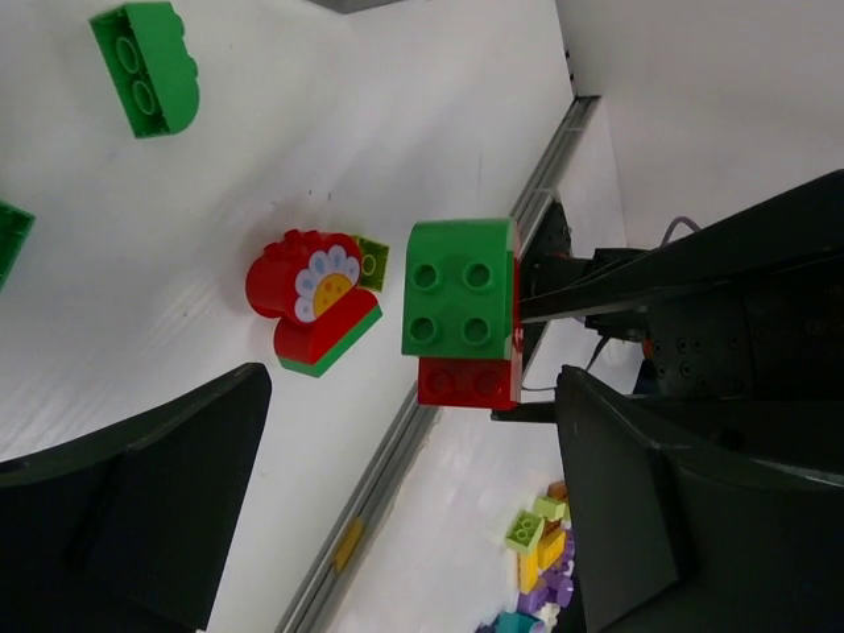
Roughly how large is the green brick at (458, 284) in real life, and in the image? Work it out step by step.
Physical size ≈ 4.4 cm
Opposite edges: (457, 358), (460, 221)
Size in pixels = √((460 − 457)² + (358 − 221)²) = 137 px
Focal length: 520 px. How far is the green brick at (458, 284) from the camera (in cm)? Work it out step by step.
Depth = focal length × physical size ÷ size in pixels = 520 × 4.4 ÷ 137 = 16.7 cm
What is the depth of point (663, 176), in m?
0.725
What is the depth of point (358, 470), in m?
0.385
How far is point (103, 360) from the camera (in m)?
0.229
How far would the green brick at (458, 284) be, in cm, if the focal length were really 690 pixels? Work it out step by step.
Depth = focal length × physical size ÷ size in pixels = 690 × 4.4 ÷ 137 = 22.2 cm
